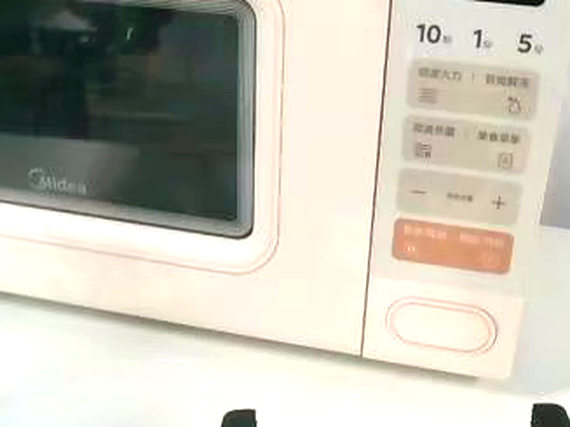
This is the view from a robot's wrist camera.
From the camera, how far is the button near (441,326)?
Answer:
The photo places the button near (441,326) at a depth of 357mm.
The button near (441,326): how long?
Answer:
Physically, the button near (441,326) is about 58mm in length.
